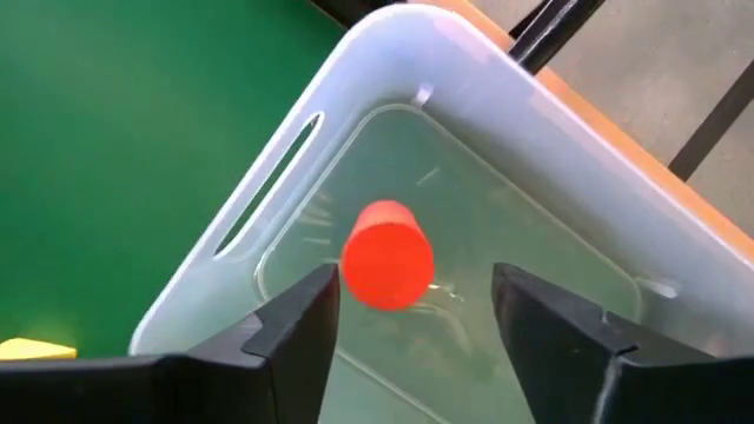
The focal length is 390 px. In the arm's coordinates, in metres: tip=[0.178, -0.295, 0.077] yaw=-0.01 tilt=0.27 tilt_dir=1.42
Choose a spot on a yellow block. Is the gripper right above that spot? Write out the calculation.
Yellow block: at (17, 348)
Spot straight below the gripper: (423, 279)
Offset right in the image ~ -0.184 m
Offset up in the image ~ -0.052 m
Image right, in the arm's axes = (cos(yaw), sin(yaw)) = (cos(-0.01), sin(-0.01)) = (1.000, -0.010)
Image up, in the arm's axes = (-sin(yaw), cos(yaw)) = (0.010, 1.000)
Move = offset right * image right + offset up * image up = -0.184 * (1.000, -0.010) + (-0.052) * (0.010, 1.000) = (-0.185, -0.050) m
New position = tip + move = (0.178, -0.295) + (-0.185, -0.050) = (-0.007, -0.345) m
Length of the move = sqrt((-0.185)**2 + (-0.050)**2) = 0.192 m
Lined up (within 0.02 m)? 0.192 >= 0.02, so no
